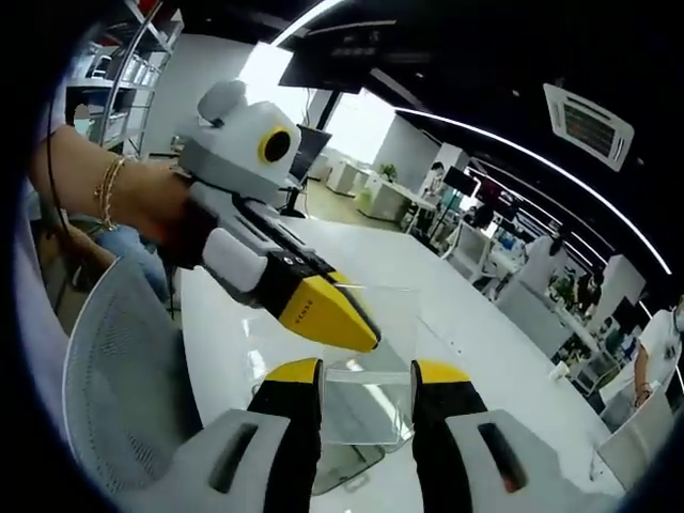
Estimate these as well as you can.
Say the depth of point x=172, y=246.

About 0.11 meters.

What distance separates point x=360, y=144 from the camera?

About 4.79 meters.

What distance separates point x=347, y=96 from the camera?

About 3.91 meters.

How far into the scene is point x=262, y=91, counting from the camera?

About 2.94 meters.

Which sits in front relative to the camera, point x=236, y=375 or point x=464, y=80?

Point x=236, y=375.

What's the distance to point x=346, y=222 from the camera position?

About 3.40 meters.

